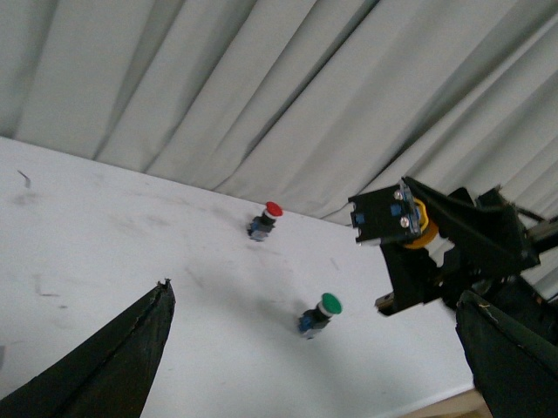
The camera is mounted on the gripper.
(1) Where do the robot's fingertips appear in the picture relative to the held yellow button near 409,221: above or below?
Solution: In the picture, the robot's fingertips are below the held yellow button near 409,221.
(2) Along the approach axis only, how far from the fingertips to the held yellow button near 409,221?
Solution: 9.2 cm more.
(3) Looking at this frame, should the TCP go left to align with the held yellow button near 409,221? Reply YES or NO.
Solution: NO
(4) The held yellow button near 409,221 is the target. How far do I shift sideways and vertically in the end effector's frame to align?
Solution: You'd move 6.5 cm right and 3.4 cm down.
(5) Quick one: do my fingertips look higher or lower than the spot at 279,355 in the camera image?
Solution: In the camera image, the fingertips appear higher than the spot at 279,355.
